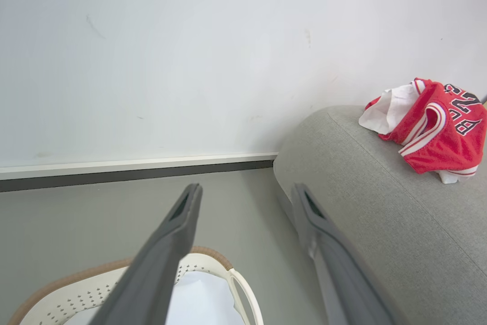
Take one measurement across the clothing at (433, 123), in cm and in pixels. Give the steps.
Real span: about 19.5 cm
Opposite edges: (392, 89), (480, 162)
Apparent span = sqrt((480 - 392)^2 + (162 - 89)^2) = 114 px
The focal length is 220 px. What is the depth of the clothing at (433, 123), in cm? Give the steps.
Depth = focal length * real span / apparent span = 220 * 19.5 / 114 = 37.6 cm
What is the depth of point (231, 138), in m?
0.653
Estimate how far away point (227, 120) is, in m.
0.599
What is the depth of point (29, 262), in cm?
40.3
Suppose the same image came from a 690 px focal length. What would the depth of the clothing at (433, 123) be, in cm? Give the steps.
Depth = focal length * real span / apparent span = 690 * 19.5 / 114 = 118.0 cm
